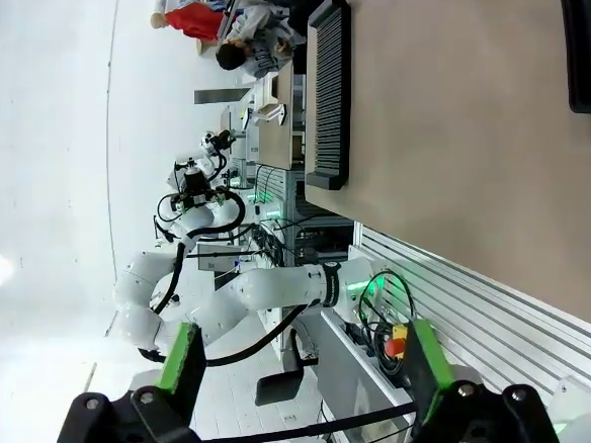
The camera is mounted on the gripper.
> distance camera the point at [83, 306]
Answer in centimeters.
496.3 centimeters
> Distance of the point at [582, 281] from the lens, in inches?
11.2 inches
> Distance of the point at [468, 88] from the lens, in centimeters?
44.1 centimeters
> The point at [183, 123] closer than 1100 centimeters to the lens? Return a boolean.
True
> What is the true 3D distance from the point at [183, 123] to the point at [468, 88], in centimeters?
511.2 centimeters
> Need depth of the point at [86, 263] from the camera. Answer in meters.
4.902 meters
